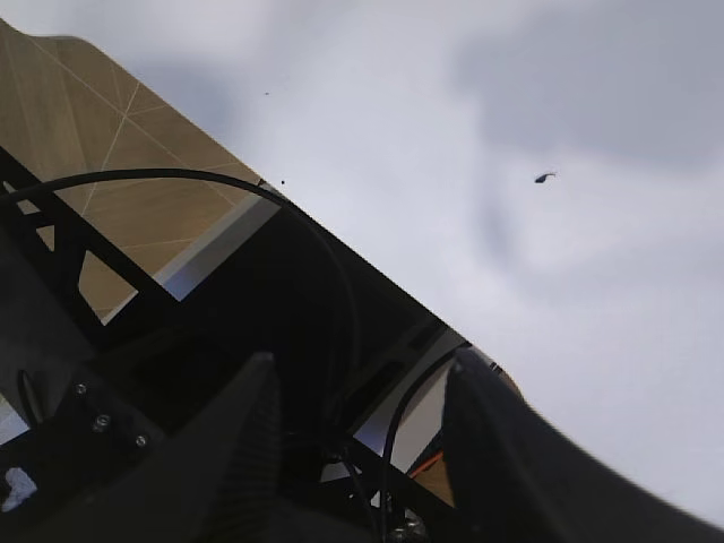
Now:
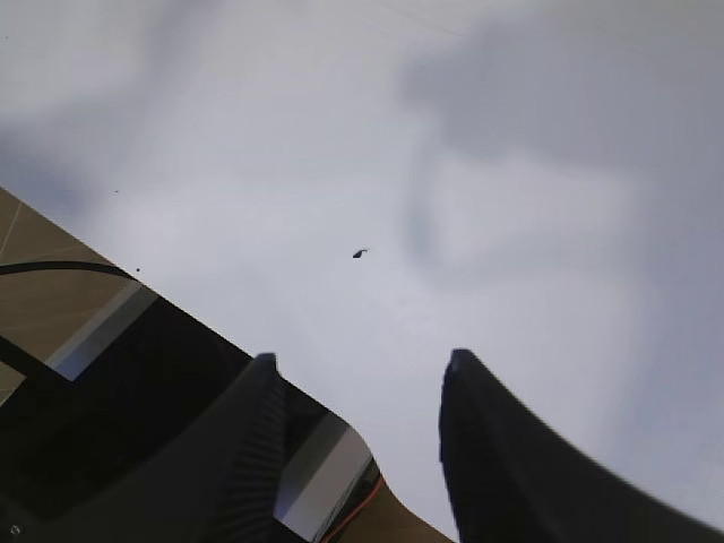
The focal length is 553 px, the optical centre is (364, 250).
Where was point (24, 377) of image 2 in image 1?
[135, 291]
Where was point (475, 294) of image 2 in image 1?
[688, 238]
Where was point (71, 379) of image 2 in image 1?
[179, 299]
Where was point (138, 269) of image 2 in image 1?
[283, 182]
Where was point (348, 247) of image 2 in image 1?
[531, 171]
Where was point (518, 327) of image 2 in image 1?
out of view
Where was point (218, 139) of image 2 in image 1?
[388, 36]
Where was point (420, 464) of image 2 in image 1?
[583, 426]
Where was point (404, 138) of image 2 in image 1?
[625, 39]
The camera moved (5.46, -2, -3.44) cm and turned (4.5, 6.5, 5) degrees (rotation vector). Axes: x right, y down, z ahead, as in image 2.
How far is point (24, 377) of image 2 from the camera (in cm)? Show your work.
In image 1: (135, 291)
Lens distortion: small
Corrected for the turn = (135, 291) rotated by (-4.5, -6.5, -5) degrees = (61, 363)
Shift in x = 61 - 24 = 37 px
Pixels from centre = 61 - 364 = -303 px
Depth = (focal length · move right - pixels from centre · move ahead) / shift = (553 · 5.46 - (-303) · (-3.44)) / 37 = (3019.38 - 1042.32) / 37 = 1977.06 / 37 = 53.4 cm
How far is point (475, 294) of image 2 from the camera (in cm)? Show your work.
In image 1: (688, 238)
Lens distortion: small
Corrected for the turn = (688, 238) rotated by (-4.5, -6.5, -5) degrees = (608, 257)
Shift in x = 608 - 475 = 133 px
Pixels from centre = 608 - 364 = 244 px
Depth = (focal length · move right - pixels from centre · move ahead) / shift = (553 · 5.46 - 244 · (-3.44)) / 133 = (3019.38 - (-839.36)) / 133 = 3858.74 / 133 = 29.0 cm
